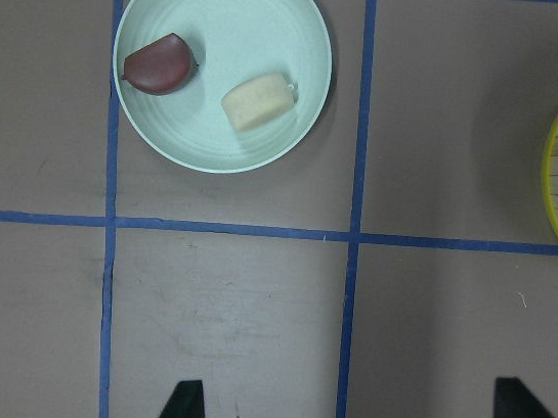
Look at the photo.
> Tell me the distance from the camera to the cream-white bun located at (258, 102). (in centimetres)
42.1 centimeters
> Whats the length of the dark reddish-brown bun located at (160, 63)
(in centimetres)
6.1 centimeters
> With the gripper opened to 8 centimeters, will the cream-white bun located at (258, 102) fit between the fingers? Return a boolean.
True
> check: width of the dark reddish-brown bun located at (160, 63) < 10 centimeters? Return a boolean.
True
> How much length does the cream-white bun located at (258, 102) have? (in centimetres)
6.7 centimeters
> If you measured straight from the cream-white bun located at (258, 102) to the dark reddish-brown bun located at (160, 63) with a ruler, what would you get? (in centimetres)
9.2 centimeters
